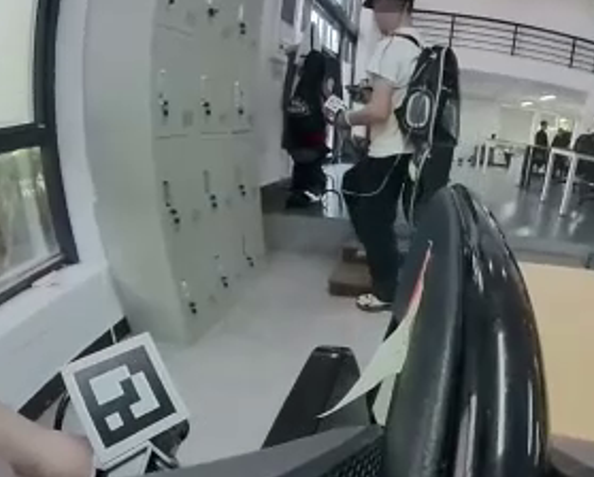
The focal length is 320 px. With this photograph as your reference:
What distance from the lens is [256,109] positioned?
2.010 meters

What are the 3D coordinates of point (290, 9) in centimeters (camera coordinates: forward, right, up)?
(289.8, -21.9, 213.8)

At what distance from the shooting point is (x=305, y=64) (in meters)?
2.383

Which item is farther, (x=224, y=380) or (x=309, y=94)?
(x=309, y=94)

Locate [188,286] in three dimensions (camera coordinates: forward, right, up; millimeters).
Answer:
(1627, -520, -217)

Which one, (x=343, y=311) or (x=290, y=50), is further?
(x=290, y=50)

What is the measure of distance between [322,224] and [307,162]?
1.779ft

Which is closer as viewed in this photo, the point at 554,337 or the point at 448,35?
the point at 554,337

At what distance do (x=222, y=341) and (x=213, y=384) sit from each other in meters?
0.292

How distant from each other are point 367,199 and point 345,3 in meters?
5.110

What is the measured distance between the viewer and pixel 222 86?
1.681 m

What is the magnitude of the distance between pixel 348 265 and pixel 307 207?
0.784m

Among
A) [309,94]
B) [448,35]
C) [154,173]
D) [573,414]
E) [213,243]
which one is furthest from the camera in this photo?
[448,35]

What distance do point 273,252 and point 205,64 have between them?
57.76 inches

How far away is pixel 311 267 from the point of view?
7.721ft

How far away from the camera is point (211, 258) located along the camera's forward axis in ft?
5.845

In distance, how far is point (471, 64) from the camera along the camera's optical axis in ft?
18.224

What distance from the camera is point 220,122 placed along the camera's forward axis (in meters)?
1.720

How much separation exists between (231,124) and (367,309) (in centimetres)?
124.7

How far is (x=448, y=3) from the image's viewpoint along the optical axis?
17.542 ft

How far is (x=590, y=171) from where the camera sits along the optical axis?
9.476 ft

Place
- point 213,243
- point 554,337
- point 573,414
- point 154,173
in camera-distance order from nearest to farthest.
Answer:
1. point 573,414
2. point 554,337
3. point 154,173
4. point 213,243

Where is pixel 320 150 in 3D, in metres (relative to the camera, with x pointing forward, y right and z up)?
(2.609, 0.161, 0.698)
